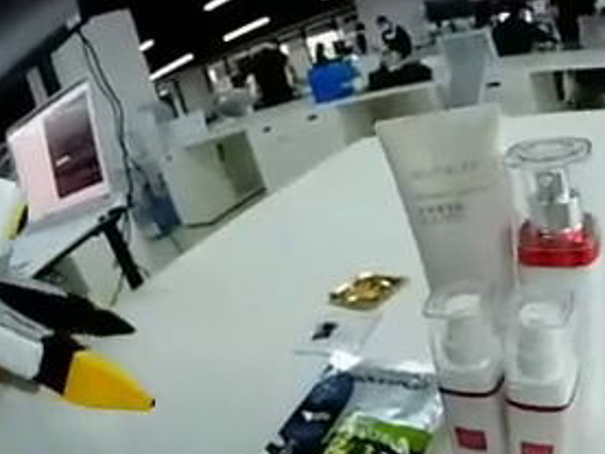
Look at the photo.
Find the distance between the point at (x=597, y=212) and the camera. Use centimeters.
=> roughly 45.4 centimeters
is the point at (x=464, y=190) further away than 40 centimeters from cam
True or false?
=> false
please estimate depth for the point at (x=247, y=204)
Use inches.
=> roughly 158.3 inches
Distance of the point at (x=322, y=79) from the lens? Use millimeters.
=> roughly 2883 millimeters
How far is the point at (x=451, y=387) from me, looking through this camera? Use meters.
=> roughly 0.182 meters
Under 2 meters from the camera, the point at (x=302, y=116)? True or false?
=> false
